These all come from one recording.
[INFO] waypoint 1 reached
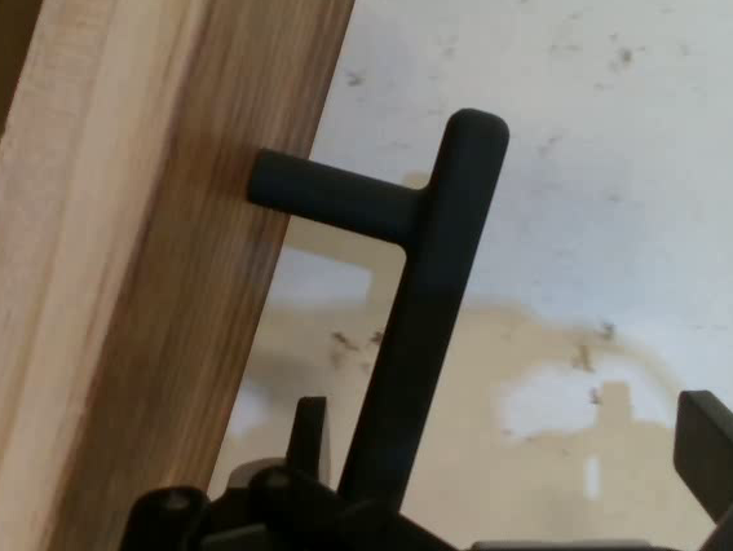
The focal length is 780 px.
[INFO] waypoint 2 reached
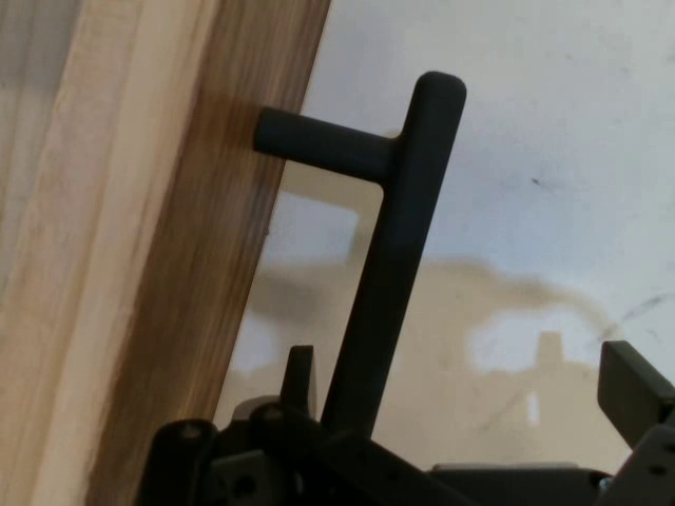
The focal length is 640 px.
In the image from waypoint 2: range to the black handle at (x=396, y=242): 7 inches
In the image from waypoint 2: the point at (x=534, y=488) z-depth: 4 inches
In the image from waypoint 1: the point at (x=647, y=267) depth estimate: 9 inches
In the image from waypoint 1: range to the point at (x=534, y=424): 9 inches
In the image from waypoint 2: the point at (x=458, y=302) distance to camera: 10 inches
